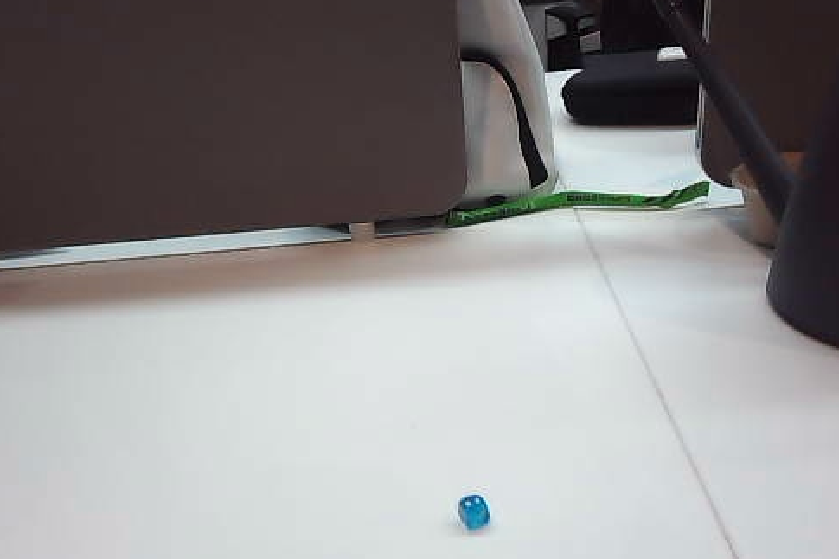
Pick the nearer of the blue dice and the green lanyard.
blue dice
